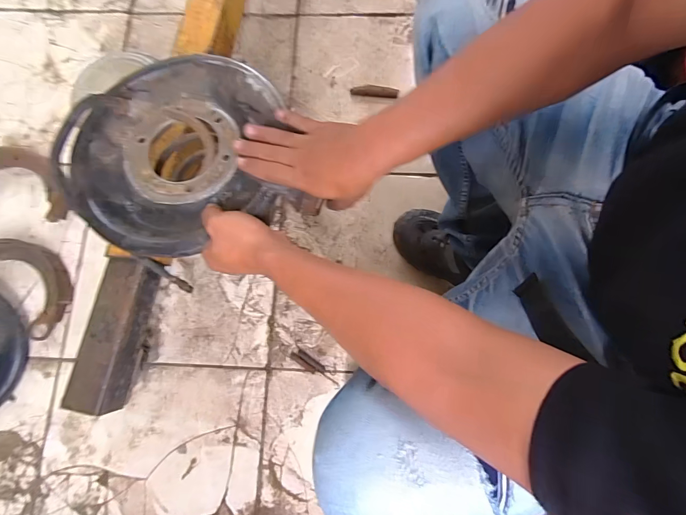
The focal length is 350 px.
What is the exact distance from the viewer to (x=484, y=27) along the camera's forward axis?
39.2 centimetres

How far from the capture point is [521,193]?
38.6 centimetres

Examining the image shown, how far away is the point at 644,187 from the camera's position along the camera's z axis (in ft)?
0.807

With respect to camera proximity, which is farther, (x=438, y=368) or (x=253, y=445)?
(x=253, y=445)

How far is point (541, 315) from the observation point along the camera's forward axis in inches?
12.12

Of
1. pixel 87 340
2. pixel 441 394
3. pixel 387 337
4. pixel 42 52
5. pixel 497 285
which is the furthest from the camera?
pixel 42 52

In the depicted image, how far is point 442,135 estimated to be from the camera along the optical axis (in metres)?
0.307

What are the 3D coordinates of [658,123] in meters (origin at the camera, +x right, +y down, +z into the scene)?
(0.328, -0.140, 0.366)

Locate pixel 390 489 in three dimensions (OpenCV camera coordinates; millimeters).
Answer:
(30, 147, 223)

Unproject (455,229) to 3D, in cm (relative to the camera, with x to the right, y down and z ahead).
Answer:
(17.2, -4.3, 53.6)

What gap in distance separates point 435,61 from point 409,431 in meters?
0.412

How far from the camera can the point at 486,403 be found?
0.205 meters

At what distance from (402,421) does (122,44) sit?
1013 mm

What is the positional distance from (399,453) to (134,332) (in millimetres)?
477

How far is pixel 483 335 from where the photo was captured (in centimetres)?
24.0

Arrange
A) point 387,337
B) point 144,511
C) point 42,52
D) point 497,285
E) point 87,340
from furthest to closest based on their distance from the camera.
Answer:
point 42,52
point 144,511
point 87,340
point 497,285
point 387,337

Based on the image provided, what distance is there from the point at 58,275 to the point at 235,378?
0.388 meters

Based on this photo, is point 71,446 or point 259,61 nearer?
point 71,446

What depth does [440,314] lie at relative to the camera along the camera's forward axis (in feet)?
0.840

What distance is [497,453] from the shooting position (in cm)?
20.1

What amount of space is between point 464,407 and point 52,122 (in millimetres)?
985

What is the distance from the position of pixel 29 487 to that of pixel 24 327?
11.17 inches
